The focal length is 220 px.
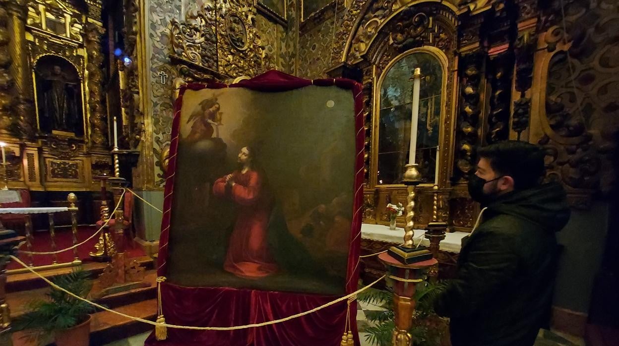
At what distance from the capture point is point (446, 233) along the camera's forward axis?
11.7 ft

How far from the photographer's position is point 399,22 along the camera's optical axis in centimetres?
432

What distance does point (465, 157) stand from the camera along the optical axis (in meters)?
3.58

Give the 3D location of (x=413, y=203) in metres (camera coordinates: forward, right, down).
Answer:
(1.29, 0.60, 0.18)

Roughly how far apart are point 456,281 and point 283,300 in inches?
51.4

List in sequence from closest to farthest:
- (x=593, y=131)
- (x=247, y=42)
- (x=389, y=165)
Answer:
(x=593, y=131)
(x=389, y=165)
(x=247, y=42)

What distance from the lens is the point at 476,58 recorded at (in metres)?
3.51

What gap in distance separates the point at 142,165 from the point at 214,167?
119 inches

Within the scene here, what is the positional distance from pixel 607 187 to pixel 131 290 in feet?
18.9

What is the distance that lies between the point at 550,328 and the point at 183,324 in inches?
161

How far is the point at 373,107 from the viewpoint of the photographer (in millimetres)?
4730

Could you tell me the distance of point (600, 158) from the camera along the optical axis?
2.47m

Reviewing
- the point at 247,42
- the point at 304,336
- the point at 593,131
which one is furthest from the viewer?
the point at 247,42

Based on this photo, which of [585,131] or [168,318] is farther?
[585,131]

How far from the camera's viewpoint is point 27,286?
9.48 ft

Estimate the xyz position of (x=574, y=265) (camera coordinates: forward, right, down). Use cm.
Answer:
(255, 304, 106)

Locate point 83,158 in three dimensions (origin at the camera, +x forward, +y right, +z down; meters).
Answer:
(6.09, -6.18, -0.39)

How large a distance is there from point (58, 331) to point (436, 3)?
6424 mm

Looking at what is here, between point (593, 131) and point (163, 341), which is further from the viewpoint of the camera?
point (593, 131)

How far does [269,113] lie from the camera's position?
2061 millimetres

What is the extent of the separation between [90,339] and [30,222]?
2.82 metres

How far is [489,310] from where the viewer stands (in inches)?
54.9

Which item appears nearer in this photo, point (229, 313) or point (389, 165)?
point (229, 313)
